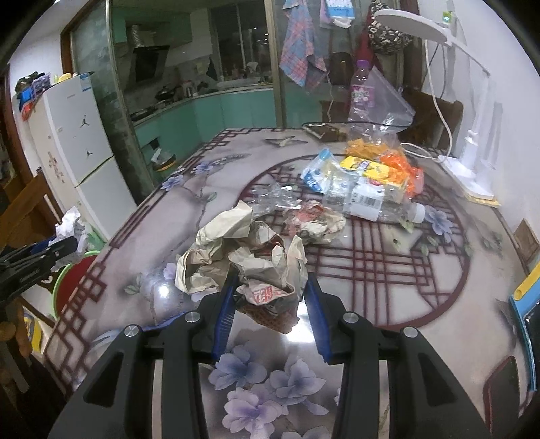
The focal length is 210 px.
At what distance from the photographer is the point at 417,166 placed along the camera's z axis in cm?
43.2

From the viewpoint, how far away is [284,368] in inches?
6.54

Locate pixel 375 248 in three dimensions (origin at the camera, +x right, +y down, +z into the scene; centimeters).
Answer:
(14.5, 2.8, 26.1)

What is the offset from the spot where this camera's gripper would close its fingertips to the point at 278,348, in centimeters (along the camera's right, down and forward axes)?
(0.6, 8.4, 5.3)

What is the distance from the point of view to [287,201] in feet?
0.867

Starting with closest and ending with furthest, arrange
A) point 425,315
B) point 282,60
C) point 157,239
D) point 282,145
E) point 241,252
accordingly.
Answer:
point 241,252, point 425,315, point 157,239, point 282,145, point 282,60

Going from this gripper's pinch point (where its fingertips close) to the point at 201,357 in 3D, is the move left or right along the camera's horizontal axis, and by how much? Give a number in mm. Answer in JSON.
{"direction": "left", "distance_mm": 26}

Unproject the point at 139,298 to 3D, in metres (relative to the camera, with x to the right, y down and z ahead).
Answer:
(-0.180, 0.096, 0.231)

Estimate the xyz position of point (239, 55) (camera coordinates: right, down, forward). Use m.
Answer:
(-0.459, -2.510, 2.217)

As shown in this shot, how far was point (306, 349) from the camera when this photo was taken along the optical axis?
0.178m

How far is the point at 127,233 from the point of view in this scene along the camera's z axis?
331 mm

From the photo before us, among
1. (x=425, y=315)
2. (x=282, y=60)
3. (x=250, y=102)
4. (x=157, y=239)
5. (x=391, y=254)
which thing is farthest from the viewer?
(x=250, y=102)

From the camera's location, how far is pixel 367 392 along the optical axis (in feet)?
0.133

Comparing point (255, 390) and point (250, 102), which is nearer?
point (255, 390)

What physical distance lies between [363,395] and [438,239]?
32.9 cm

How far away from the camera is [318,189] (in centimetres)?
36.4

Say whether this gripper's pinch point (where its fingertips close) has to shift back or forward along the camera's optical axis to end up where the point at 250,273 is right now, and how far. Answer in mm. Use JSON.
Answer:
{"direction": "back", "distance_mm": 28}

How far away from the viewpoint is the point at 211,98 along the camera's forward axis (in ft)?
7.346

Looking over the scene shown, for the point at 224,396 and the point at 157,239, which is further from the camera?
the point at 157,239

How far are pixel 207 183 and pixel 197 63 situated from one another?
3199mm

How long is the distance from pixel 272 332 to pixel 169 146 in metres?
2.442

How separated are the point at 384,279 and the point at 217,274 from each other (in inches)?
8.15

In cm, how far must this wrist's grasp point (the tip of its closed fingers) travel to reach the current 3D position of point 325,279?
12.8

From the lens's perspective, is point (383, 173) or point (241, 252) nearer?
point (241, 252)

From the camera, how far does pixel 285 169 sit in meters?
0.439

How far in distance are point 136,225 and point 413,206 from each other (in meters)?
0.494

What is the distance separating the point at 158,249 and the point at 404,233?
0.386 m
